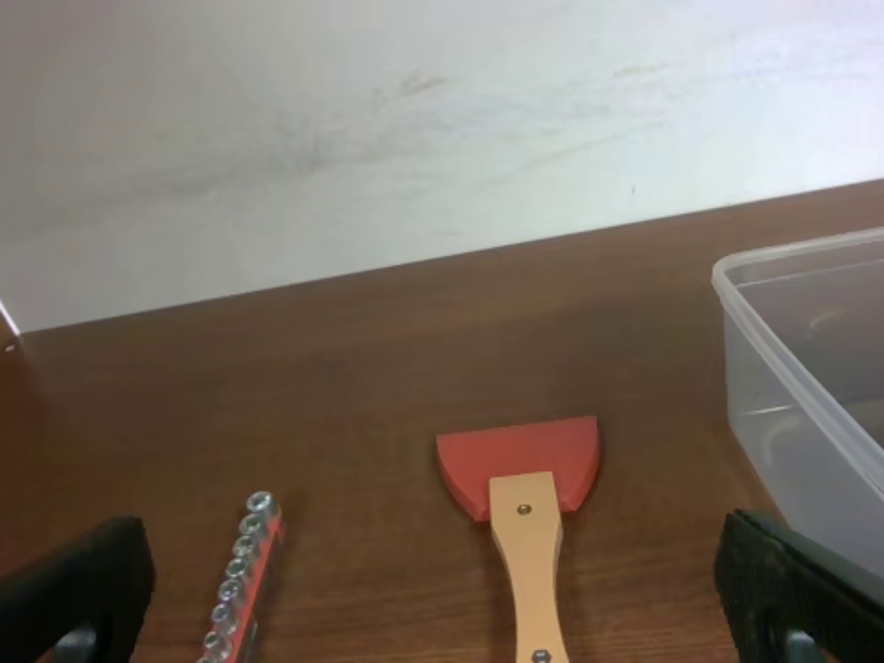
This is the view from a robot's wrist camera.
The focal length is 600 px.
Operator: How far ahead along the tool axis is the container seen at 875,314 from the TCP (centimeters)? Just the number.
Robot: 20.7
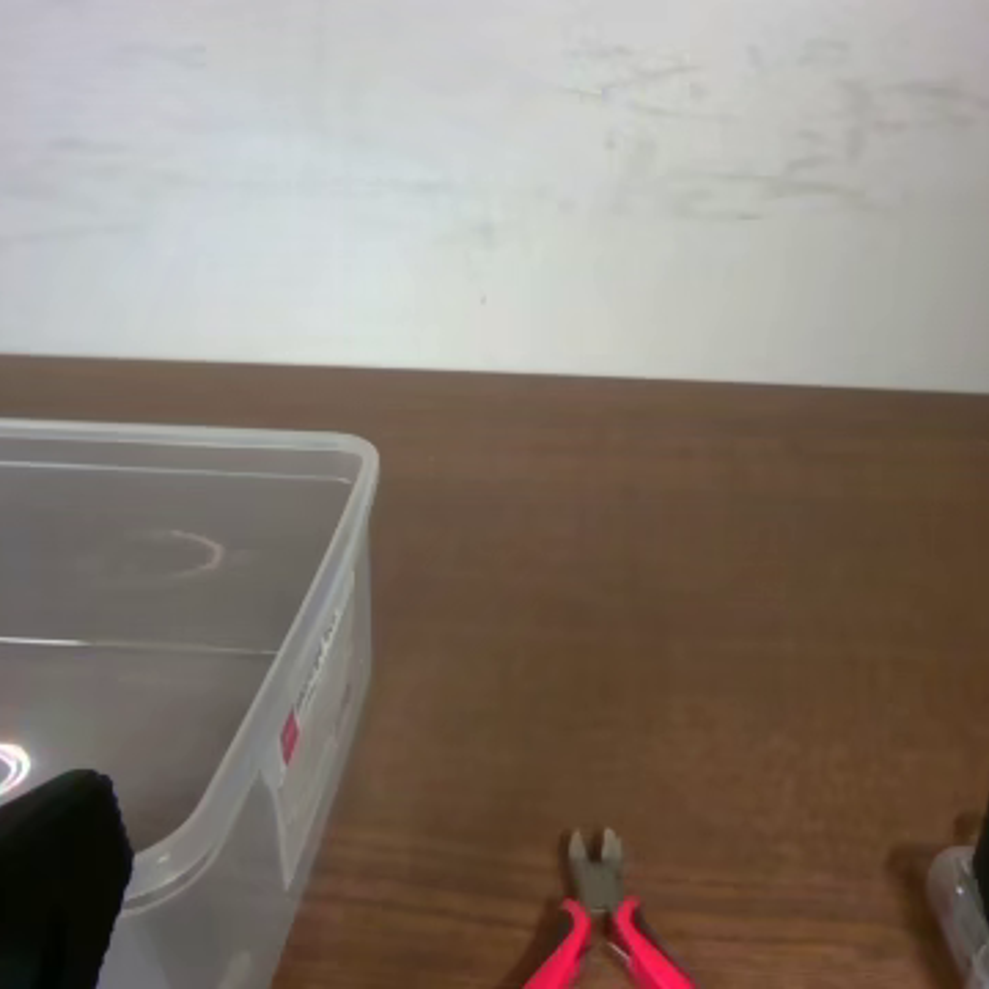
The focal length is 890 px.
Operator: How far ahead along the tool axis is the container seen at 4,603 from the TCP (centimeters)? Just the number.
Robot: 23.7
